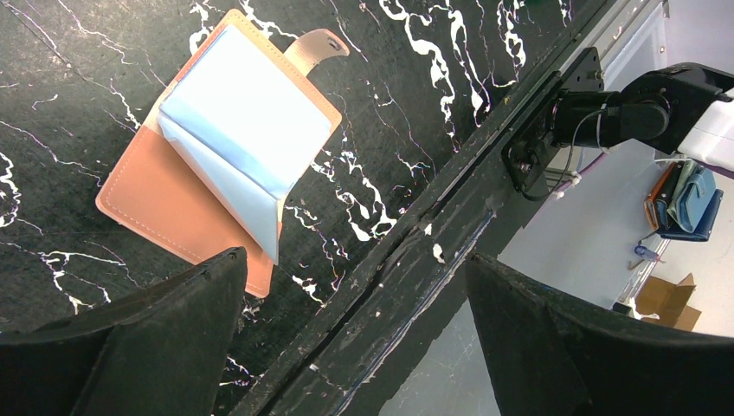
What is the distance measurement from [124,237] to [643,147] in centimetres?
74.8

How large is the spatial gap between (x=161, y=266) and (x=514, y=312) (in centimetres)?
22.2

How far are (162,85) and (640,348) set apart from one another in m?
0.248

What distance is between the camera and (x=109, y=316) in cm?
8.0

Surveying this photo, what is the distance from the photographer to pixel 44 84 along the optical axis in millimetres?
190

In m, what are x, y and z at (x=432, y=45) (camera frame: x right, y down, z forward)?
(0.063, -0.145, 0.325)

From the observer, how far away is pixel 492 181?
41.9 centimetres

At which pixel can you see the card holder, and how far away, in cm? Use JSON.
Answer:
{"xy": [216, 147], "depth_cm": 23.4}

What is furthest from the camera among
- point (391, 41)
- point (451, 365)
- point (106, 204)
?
point (451, 365)

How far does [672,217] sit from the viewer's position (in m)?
0.665

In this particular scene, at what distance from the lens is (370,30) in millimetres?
288

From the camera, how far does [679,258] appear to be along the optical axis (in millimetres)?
1817

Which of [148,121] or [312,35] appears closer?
[148,121]

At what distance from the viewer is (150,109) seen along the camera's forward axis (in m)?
0.220

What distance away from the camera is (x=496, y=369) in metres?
0.117

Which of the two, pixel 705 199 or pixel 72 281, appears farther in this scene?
pixel 705 199

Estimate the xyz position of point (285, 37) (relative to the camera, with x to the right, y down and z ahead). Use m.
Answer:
(-0.051, -0.118, 0.253)

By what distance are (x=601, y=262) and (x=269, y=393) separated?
589 mm
